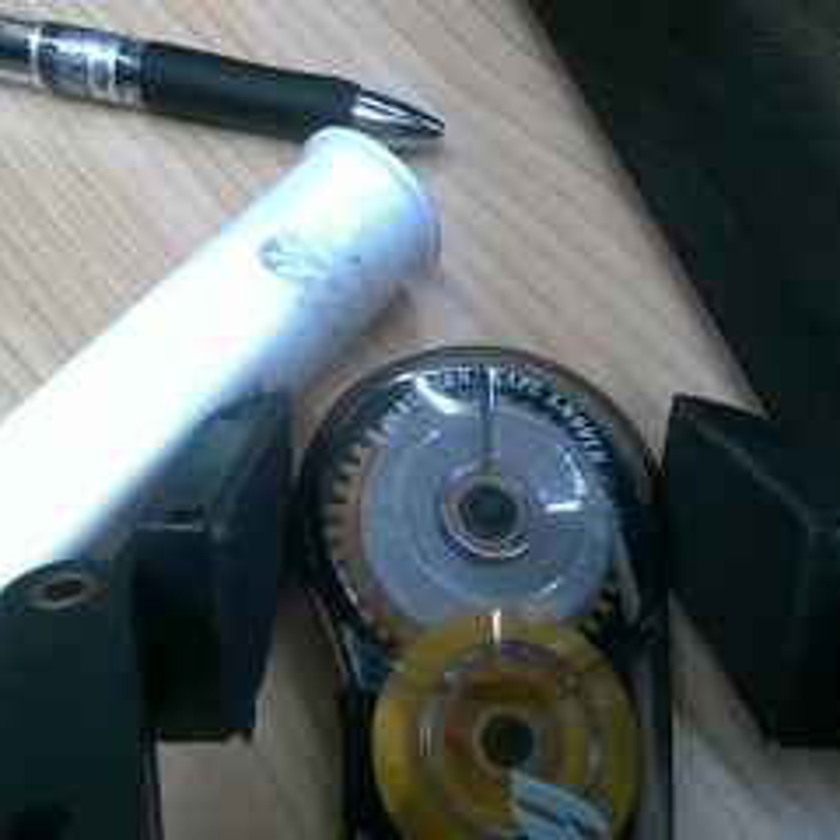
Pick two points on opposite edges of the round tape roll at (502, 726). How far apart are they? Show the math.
True span ≈ 2.6 cm
Edges: (376, 722), (635, 722)
Span in the image = 635 − 376 = 259 px
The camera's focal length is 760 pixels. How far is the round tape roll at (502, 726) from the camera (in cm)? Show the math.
Distance from the camera = focal length × true span / span in the image = 760 × 2.6 / 259 = 7.6 cm
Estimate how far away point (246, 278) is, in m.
0.099
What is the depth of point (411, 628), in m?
0.081
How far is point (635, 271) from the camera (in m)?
0.135
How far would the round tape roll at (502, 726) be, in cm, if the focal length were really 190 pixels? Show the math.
Distance from the camera = focal length × true span / span in the image = 190 × 2.6 / 259 = 1.9 cm
